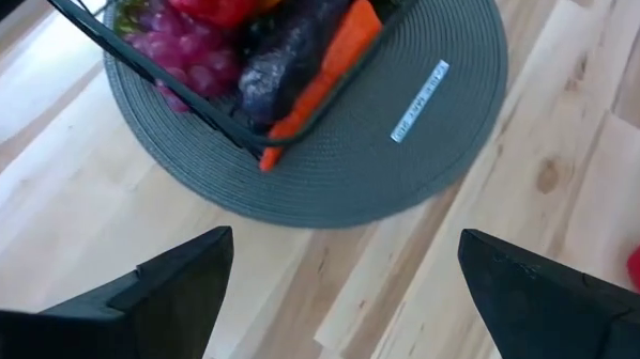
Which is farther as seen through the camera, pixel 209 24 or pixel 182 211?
pixel 182 211

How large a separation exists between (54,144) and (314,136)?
0.672ft

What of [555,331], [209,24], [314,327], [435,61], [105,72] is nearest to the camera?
[555,331]

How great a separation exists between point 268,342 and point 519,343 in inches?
8.08

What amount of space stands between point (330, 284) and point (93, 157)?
0.688 ft

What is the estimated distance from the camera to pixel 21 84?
281mm

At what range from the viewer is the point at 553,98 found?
0.328 m

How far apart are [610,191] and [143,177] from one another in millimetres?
401

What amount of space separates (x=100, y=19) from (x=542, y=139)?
0.407 metres

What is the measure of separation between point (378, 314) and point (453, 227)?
9.4 cm

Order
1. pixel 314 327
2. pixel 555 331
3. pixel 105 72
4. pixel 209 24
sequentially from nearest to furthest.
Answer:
pixel 555 331
pixel 209 24
pixel 314 327
pixel 105 72

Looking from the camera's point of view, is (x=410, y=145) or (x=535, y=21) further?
(x=535, y=21)

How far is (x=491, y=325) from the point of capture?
9.1 centimetres

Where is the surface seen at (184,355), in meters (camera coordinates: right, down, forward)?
(-0.030, 0.039, 0.076)

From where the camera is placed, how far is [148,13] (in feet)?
0.851

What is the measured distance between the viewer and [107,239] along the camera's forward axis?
0.841 feet

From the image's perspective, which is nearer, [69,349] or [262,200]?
[69,349]

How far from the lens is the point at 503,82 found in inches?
12.83

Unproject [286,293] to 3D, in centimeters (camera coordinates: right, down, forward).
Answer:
(-2.5, 8.6, 25.9)

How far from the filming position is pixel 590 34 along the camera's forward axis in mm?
353

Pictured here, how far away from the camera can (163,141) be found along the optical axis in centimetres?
28.0

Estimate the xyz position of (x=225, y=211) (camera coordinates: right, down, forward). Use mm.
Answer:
(-74, 25, 271)

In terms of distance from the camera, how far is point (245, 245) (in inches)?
10.46
